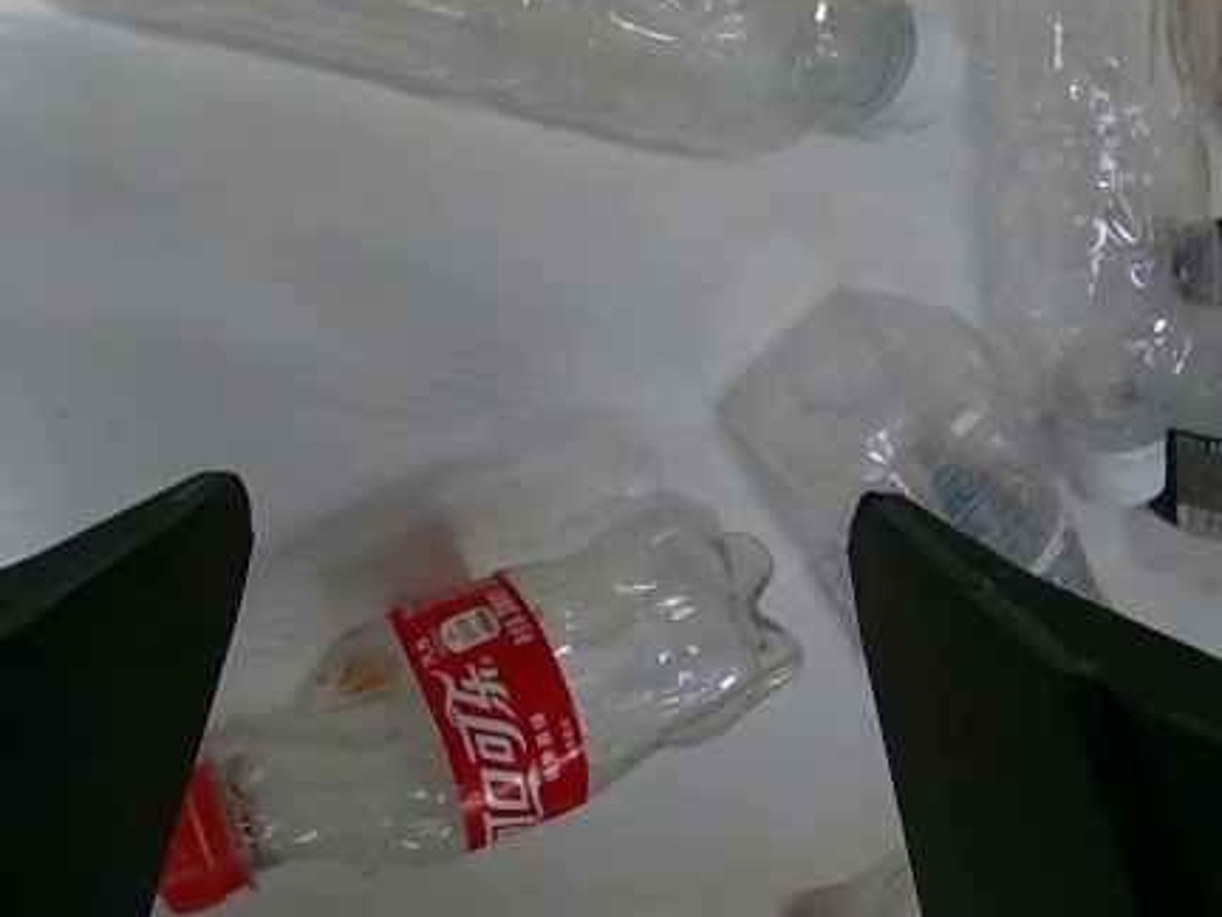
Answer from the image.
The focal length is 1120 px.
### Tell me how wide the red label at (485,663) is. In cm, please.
Around 2.9 cm

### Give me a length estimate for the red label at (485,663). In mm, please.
Around 56 mm

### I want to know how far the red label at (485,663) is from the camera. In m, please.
Around 0.254 m

